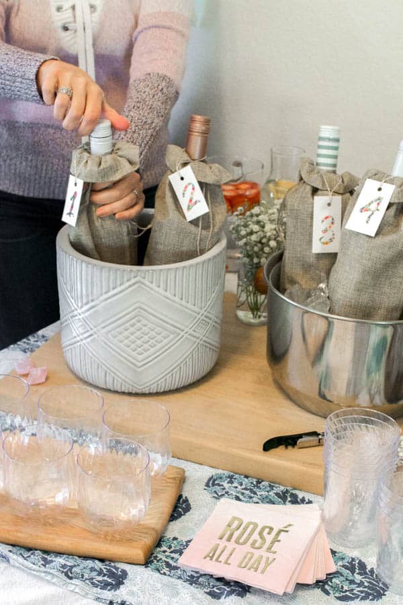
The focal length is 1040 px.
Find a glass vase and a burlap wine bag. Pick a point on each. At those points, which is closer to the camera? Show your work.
Glass vase: at (251, 294), depth ≈ 160.2 cm
Burlap wine bag: at (302, 224), depth ≈ 138.8 cm
Compare the depths: 138.8 < 160.2
Closer to the camera: burlap wine bag
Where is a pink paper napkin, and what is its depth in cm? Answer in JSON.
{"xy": [262, 545], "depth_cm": 116.1}
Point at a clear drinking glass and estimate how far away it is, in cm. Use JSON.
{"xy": [113, 485], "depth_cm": 115.2}
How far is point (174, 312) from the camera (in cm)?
134.8
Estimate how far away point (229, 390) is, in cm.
142.6
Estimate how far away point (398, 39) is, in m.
1.67
